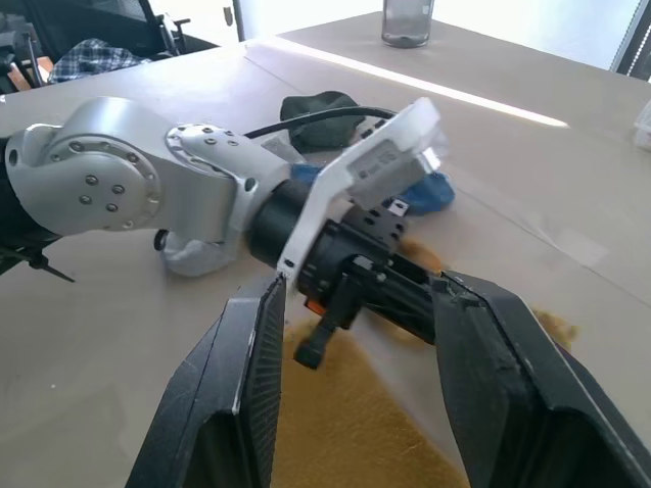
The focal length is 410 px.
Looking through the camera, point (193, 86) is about 22.4 in away.
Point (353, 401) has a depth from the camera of 8.6 in.
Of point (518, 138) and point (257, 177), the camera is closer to point (257, 177).
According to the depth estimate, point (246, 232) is 8.7 in from the camera.
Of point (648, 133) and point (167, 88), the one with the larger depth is point (167, 88).
